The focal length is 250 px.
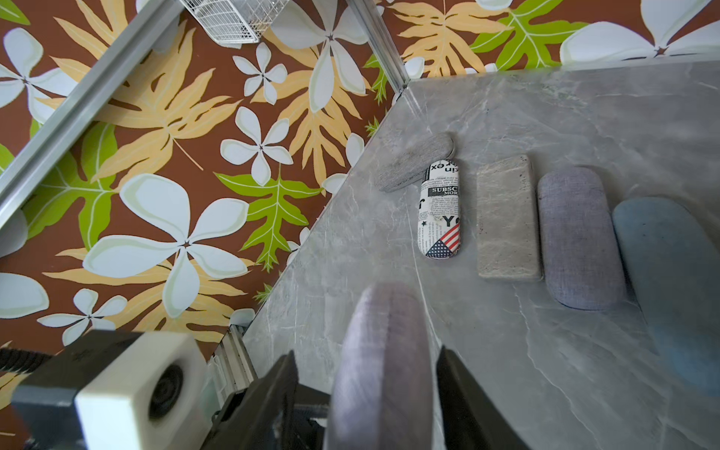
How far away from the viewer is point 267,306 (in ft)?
1.865

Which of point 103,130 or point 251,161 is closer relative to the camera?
point 103,130

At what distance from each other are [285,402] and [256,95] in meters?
0.538

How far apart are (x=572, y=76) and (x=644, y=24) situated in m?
0.081

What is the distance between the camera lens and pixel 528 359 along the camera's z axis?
27.5 centimetres

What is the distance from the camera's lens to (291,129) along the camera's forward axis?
0.556 meters

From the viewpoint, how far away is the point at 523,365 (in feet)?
0.903

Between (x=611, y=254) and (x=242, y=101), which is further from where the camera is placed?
(x=242, y=101)

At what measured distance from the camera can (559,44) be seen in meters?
0.414

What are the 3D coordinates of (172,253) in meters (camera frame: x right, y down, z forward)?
(-0.360, 0.051, 0.482)

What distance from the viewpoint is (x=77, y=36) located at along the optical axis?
33.3 centimetres

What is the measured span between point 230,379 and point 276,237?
29.6 cm

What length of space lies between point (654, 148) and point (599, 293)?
0.626 ft

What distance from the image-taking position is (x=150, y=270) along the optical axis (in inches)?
18.42

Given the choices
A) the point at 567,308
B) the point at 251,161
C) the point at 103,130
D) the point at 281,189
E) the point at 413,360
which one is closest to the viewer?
the point at 413,360

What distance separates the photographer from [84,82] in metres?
0.330

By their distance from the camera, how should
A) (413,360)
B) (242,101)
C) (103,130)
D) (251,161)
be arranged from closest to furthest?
(413,360)
(103,130)
(242,101)
(251,161)

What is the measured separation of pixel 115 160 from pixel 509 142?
623 mm

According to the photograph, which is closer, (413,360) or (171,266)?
(413,360)

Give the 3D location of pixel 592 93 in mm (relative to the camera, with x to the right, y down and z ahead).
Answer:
(334, -176, 365)

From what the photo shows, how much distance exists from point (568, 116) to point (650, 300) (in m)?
0.261

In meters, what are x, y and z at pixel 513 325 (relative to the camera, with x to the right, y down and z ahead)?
(0.179, 0.110, 0.296)

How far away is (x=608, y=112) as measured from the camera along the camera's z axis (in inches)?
13.39
